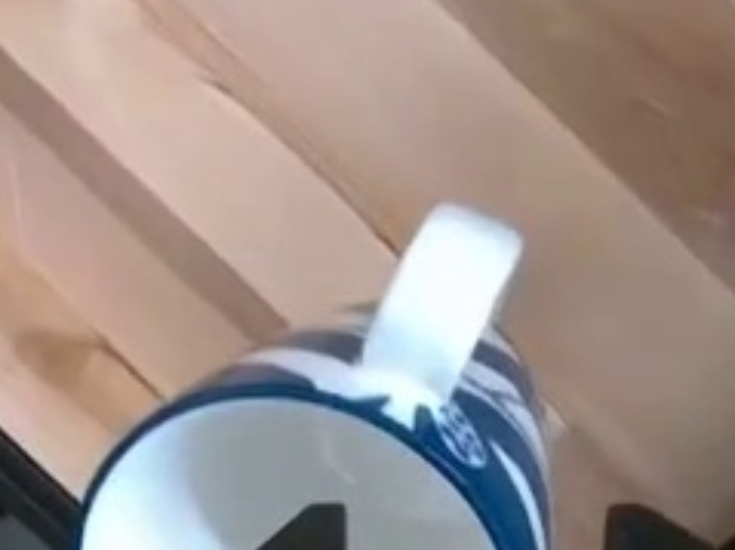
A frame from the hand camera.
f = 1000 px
the handle at (453, 271) maximum length: 3cm
